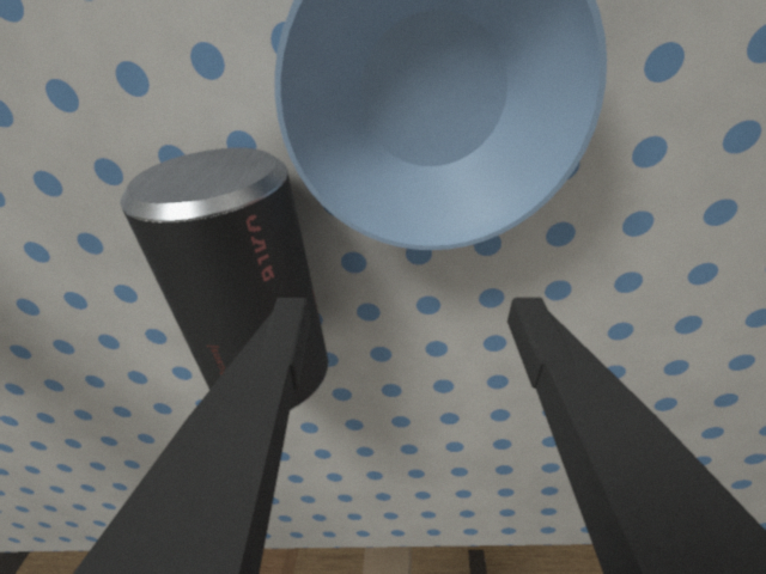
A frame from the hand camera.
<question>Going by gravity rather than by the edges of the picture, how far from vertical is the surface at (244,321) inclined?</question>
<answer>67°.</answer>
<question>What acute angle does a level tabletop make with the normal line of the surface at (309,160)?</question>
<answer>36°.</answer>
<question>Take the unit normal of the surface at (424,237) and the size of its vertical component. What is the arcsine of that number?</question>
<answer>33°.</answer>
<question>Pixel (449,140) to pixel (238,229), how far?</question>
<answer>0.098 m.</answer>
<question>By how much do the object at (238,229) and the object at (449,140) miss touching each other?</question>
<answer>0.005 m.</answer>
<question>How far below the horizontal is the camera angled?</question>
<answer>53°.</answer>
